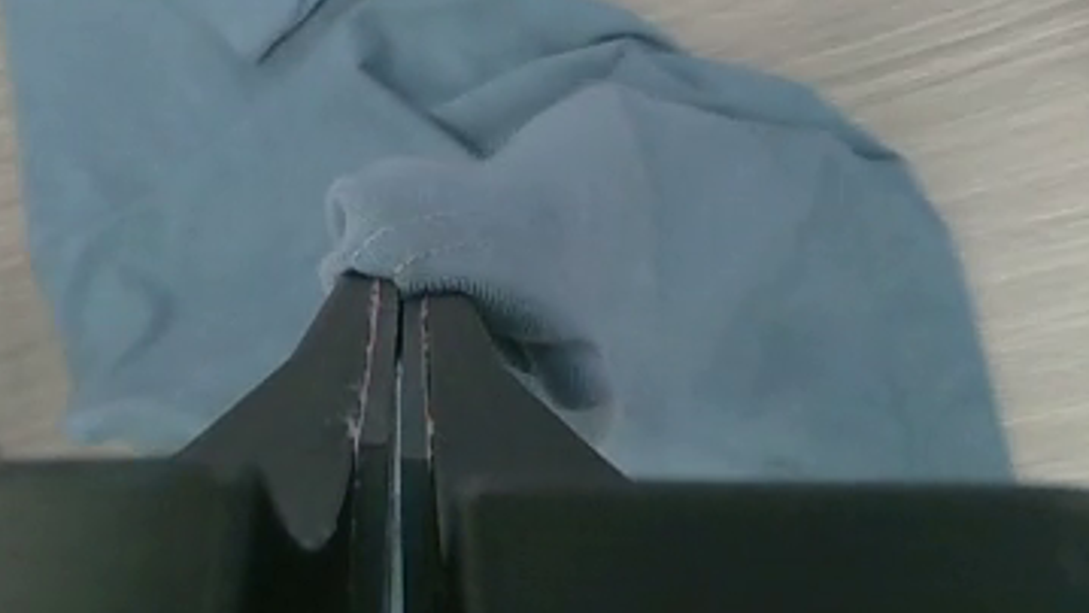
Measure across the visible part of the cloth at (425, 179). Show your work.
Real span ≈ 39.2 cm
Edge pixels: (22, 159), (925, 204)
Span in the image = sqrt((925 - 22)^2 + (204 - 159)^2) = 904 px
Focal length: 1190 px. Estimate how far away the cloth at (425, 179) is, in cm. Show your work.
Distance from the camera = focal length * real span / span in the image = 1190 * 39.2 / 904 = 51.6 cm
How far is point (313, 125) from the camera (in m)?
0.52
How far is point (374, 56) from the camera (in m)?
0.52
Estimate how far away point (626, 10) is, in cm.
49.7
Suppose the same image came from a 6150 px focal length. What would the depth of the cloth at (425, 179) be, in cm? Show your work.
Distance from the camera = focal length * real span / span in the image = 6150 * 39.2 / 904 = 266.7 cm
